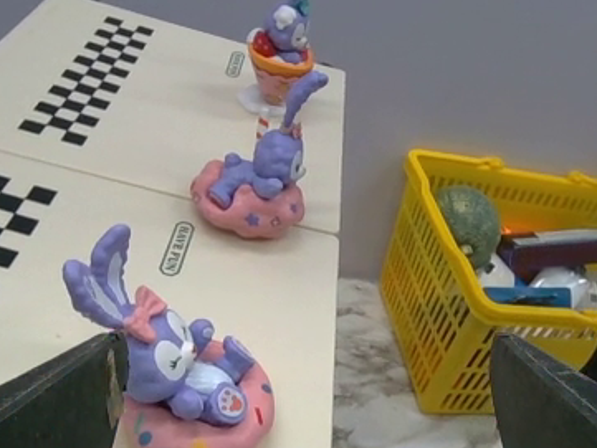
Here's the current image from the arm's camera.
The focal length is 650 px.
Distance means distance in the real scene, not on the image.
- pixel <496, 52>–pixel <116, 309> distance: 73.5 centimetres.
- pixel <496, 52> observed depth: 84.3 centimetres.
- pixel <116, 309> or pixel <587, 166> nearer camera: Pixel <116, 309>.
